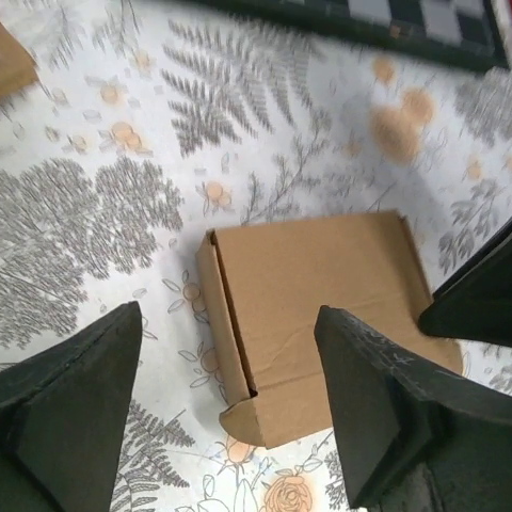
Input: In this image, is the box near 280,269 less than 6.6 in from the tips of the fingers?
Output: Yes
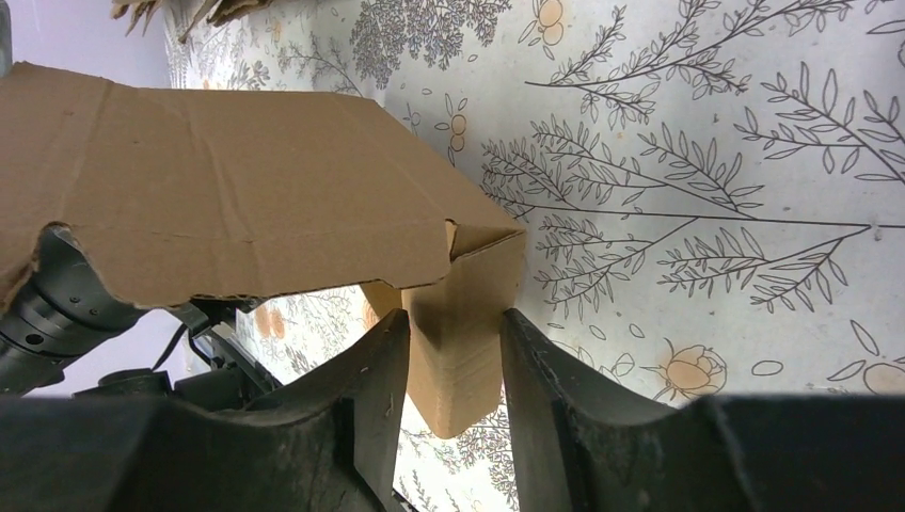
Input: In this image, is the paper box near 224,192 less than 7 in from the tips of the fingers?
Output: Yes
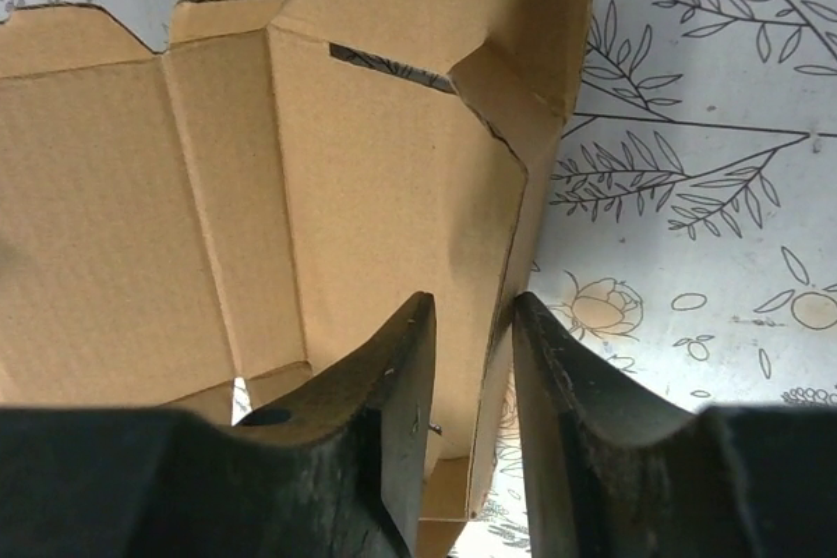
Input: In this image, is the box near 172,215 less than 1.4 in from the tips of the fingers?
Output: No
